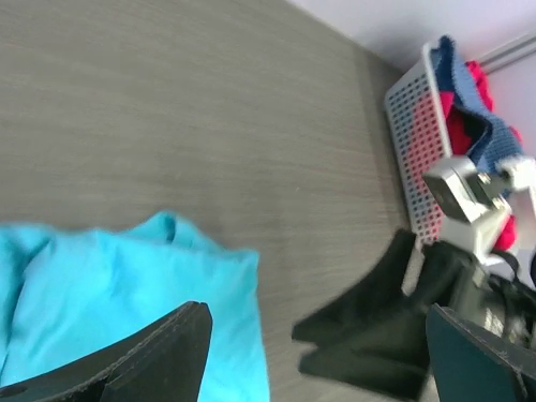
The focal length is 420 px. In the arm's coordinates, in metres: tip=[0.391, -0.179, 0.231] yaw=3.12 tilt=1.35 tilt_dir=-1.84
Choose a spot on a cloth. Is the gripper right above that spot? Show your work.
Cloth: pixel (67, 294)
Where the gripper would land: (79, 362)
Offset right in the image ≈ -0.028 m
Offset up in the image ≈ 0.034 m
Image right, in the arm's axes = (cos(yaw), sin(yaw)) = (cos(3.12), sin(3.12)) = (-1.000, 0.022)
Image up, in the arm's axes = (-sin(yaw), cos(yaw)) = (-0.022, -1.000)
Move = offset right × image right + offset up × image up = -0.028 × (-1.000, 0.022) + 0.034 × (-0.022, -1.000) = (0.027, -0.035) m
Target = tip + move = (0.391, -0.179) + (0.027, -0.035) = (0.418, -0.214) m
Length of the move = √(0.027² + (-0.035)²) = 0.044 m
Lined up (within 0.02 m)? 0.044 ≥ 0.02, so no
